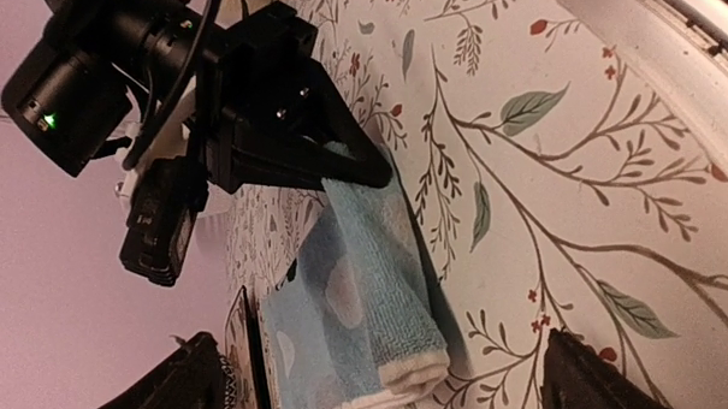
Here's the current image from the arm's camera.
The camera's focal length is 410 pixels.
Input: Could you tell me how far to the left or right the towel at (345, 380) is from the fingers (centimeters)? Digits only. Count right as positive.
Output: -2
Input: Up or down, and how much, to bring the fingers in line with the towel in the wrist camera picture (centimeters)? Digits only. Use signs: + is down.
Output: 13
